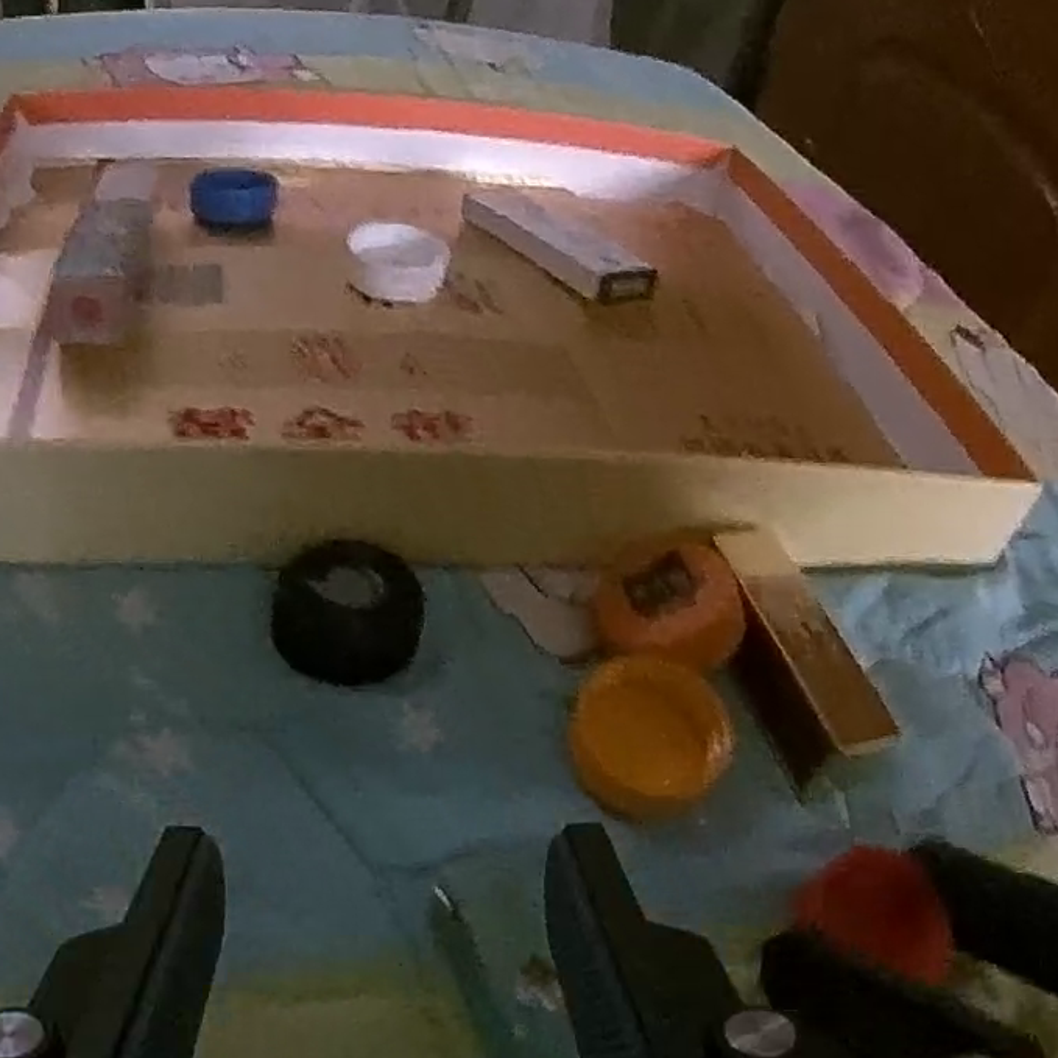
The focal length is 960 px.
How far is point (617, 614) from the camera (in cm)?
18.7
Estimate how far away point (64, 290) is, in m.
0.232
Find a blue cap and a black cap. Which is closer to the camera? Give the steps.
Blue cap: pixel (232, 197), depth ≈ 29.4 cm
Black cap: pixel (349, 610), depth ≈ 18.0 cm
Compare the depths: 18.0 < 29.4
Closer: black cap
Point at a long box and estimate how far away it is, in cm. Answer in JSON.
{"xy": [817, 669], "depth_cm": 17.7}
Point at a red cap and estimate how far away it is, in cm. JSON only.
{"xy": [879, 910], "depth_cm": 14.3}
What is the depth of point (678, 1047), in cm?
7.6
